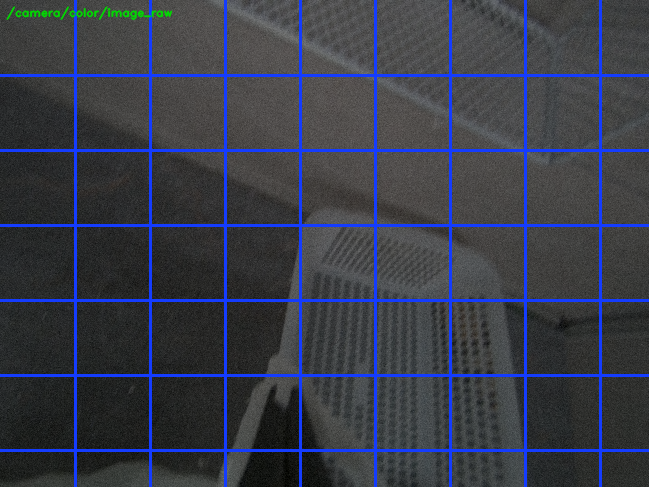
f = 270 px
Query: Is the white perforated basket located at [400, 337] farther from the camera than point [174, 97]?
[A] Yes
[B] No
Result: A
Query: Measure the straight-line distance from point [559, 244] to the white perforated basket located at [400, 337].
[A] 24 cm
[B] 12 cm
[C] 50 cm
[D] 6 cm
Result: A
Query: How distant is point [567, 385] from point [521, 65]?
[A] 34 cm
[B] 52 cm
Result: B
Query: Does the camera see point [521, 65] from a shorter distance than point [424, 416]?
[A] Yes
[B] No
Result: A
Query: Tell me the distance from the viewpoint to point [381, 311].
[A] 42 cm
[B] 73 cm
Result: A
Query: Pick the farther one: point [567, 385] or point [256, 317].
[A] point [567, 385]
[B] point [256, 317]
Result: A
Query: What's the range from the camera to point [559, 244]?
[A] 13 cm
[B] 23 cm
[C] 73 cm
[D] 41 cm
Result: D
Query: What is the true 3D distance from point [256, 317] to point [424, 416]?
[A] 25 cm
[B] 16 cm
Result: A
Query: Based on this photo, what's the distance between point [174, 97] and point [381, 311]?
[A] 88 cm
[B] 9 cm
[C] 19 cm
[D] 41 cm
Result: D
